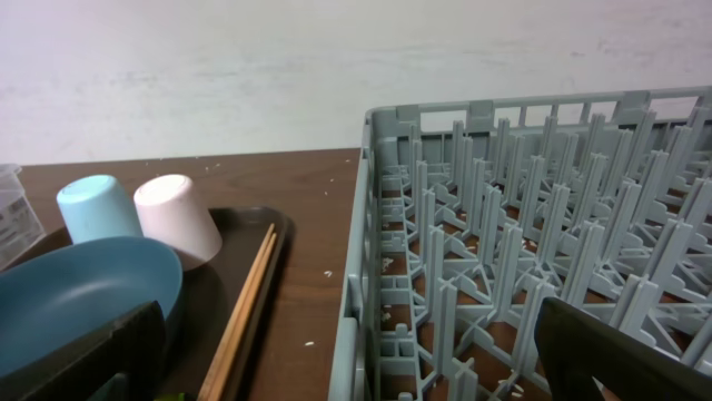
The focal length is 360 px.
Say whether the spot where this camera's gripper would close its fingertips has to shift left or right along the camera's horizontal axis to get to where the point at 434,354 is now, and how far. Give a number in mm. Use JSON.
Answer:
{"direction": "right", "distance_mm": 55}

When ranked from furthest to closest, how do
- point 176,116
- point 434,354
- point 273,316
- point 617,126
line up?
1. point 176,116
2. point 617,126
3. point 273,316
4. point 434,354

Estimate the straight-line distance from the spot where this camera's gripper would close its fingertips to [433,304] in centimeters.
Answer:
20.3

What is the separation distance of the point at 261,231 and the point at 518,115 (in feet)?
1.208

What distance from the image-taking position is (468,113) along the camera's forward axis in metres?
0.449

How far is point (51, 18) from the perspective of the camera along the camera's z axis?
547mm

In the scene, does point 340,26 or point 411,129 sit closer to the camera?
point 411,129

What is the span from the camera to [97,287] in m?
0.354

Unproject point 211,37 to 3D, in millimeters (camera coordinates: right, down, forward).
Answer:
(-213, -244, 542)

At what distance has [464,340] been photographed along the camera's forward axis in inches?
10.01

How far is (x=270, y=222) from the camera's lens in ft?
1.424

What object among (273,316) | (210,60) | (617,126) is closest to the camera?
(273,316)

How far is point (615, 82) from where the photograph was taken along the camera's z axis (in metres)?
0.521

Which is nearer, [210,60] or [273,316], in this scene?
[273,316]

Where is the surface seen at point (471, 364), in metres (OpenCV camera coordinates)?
(0.075, 0.104, 0.226)

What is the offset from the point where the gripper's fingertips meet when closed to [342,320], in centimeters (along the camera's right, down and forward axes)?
(-0.5, 2.5, 8.2)

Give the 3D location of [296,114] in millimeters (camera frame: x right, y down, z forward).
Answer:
(-92, -139, 590)

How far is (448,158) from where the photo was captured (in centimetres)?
47.9

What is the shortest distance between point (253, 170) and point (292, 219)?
171mm

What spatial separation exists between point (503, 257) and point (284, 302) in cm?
19.1

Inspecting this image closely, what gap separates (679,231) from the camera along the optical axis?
22.7 centimetres

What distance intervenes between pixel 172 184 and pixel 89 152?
433 millimetres

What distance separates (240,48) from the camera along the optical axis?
1.790ft

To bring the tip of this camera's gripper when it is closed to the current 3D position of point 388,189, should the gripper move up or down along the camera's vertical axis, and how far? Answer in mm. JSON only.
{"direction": "up", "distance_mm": 47}

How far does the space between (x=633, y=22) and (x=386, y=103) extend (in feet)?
1.145

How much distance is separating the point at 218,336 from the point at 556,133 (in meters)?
0.415
